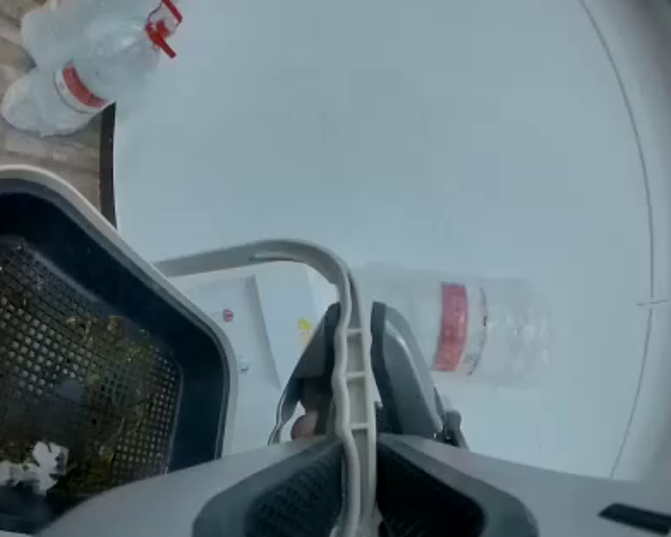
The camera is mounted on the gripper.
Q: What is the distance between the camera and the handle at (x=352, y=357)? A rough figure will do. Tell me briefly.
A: 11 centimetres or so.
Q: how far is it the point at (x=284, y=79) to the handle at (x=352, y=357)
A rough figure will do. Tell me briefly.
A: About 89 centimetres.
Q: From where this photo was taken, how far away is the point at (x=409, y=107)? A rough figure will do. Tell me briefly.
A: 70 centimetres from the camera.
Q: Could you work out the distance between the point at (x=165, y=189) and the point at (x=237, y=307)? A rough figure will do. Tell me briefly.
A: I'd say 57 centimetres.
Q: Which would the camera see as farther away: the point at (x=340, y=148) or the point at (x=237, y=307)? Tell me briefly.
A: Farther: the point at (x=340, y=148)
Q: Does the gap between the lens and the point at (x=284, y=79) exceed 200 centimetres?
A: No
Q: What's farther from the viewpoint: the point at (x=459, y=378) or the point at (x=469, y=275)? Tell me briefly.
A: It's the point at (x=469, y=275).
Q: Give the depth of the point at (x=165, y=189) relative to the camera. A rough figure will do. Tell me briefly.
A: Its depth is about 76 centimetres.
